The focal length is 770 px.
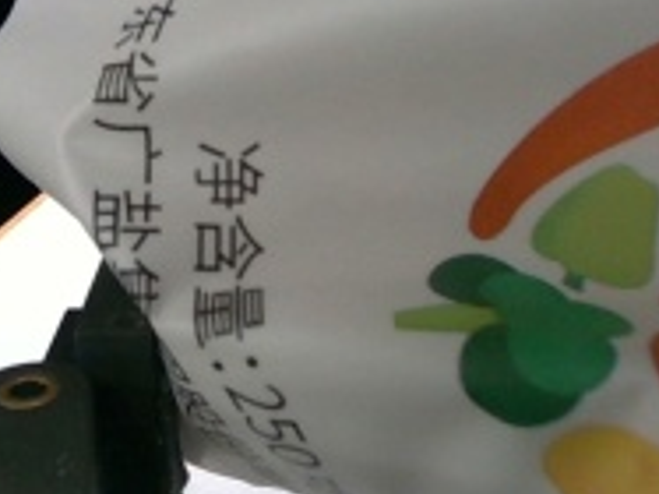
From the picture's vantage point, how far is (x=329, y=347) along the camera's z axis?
0.070 metres

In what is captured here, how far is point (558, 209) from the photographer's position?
64mm

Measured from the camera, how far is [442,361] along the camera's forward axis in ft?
0.221

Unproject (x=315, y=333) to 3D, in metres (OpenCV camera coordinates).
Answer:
(-0.001, 0.008, 0.071)

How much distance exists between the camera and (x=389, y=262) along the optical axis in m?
0.069

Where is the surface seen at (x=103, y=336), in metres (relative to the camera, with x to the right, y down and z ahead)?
(-0.024, 0.009, 0.078)

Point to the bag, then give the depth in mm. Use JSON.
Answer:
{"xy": [551, 149], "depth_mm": 63}

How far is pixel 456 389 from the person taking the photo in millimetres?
67

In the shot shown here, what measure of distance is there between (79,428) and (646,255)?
0.164 feet

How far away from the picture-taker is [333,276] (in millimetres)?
70

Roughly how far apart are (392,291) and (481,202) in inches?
0.42

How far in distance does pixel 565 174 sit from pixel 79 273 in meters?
0.369

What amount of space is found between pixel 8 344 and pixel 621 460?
35.1 centimetres

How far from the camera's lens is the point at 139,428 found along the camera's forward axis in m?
0.079

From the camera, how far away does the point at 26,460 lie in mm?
64
